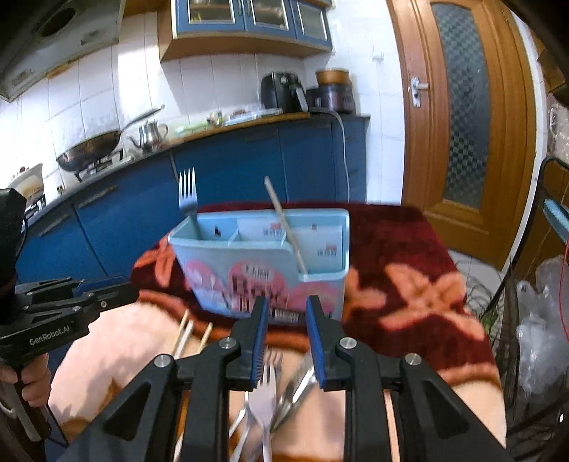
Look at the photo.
By how much does the camera's distance to the spot at pixel (x=166, y=140) exceed its distance to the spot at pixel (x=352, y=375) (mm)? Roughly is fine. Digits only.

900

Which has the lower depth value, the spot at pixel (x=327, y=119) or the spot at pixel (x=271, y=366)?

spot at pixel (x=271, y=366)

camera-to-spot at pixel (x=447, y=370) minus camera-to-spot at pixel (x=181, y=362) (mm)? Roughly is fine. Digits only.

78

Say whether the spot at pixel (x=262, y=220) is located less than 180 millimetres from the camera that shot this. True or false?

False.

Work out how far the spot at pixel (x=447, y=370) is from the spot at pixel (x=181, y=362). Give it in mm. Roughly is fine. Digits only.

231

